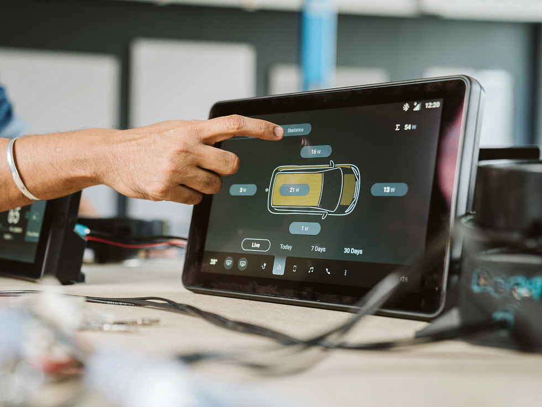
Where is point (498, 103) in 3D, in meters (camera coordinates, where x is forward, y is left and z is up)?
(3.98, -2.00, 0.88)

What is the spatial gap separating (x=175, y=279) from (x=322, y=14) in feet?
7.92

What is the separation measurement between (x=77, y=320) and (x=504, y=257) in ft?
1.09

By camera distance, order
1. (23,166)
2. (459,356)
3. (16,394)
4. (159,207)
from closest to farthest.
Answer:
1. (16,394)
2. (459,356)
3. (23,166)
4. (159,207)

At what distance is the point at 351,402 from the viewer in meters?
0.25

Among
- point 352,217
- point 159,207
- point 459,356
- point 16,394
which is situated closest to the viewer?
point 16,394

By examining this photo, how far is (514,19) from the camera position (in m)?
3.89

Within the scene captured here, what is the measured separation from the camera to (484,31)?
3.93 meters

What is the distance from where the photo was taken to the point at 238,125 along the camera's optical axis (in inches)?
21.9

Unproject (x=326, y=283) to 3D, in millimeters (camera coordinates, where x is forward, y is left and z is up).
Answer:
(507, -62, -90)

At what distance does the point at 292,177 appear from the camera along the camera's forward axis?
559 mm

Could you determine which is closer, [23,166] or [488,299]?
[488,299]

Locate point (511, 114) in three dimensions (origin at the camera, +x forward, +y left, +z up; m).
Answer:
(4.01, -2.12, 0.79)

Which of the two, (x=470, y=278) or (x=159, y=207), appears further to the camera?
(x=159, y=207)

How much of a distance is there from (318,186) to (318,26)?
97.8 inches

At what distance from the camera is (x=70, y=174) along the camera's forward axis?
1.98 ft

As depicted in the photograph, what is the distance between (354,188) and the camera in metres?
0.52

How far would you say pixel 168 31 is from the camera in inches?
140

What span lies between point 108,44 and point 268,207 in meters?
3.43

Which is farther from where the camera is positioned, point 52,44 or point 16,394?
point 52,44

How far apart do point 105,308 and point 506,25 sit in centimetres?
444

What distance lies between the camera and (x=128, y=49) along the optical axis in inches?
139

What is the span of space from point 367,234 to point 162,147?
0.28 metres
